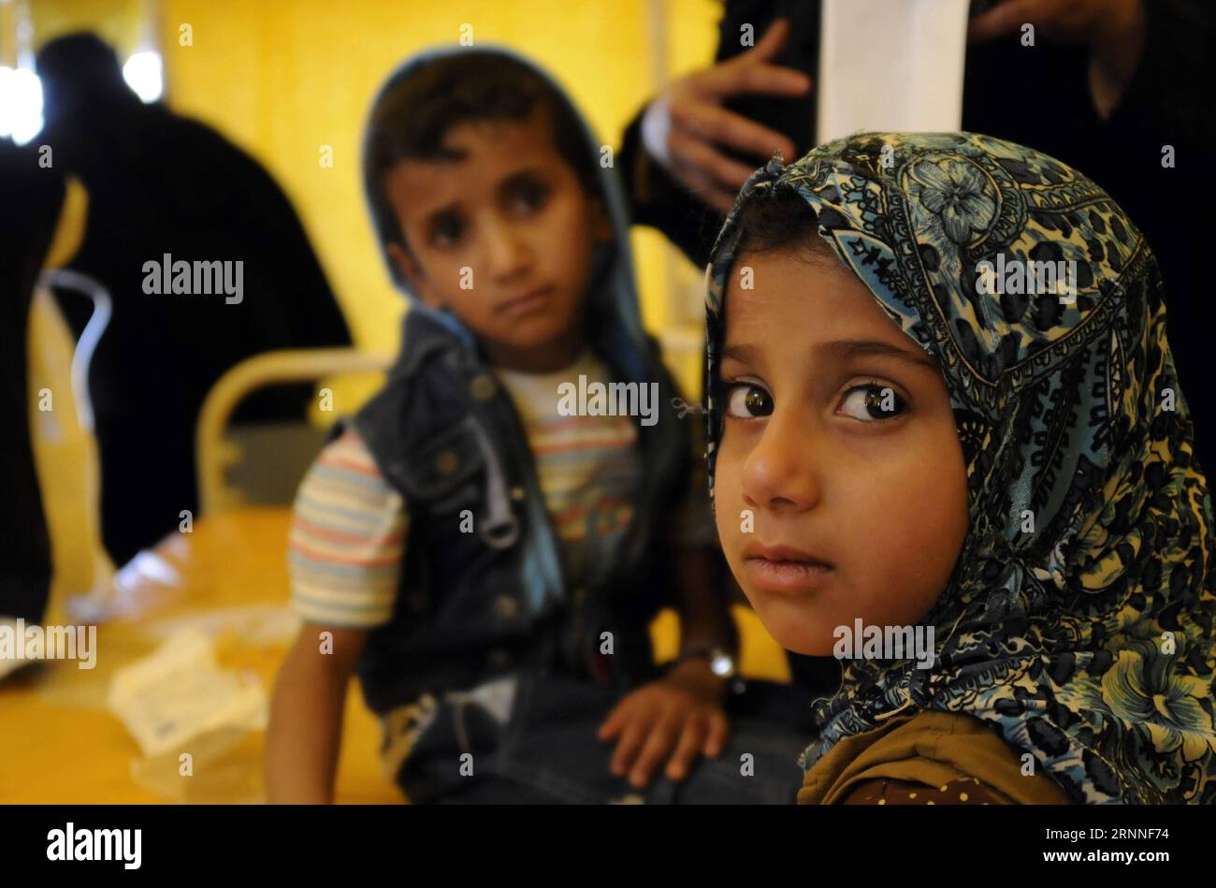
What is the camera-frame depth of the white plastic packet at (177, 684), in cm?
105.4
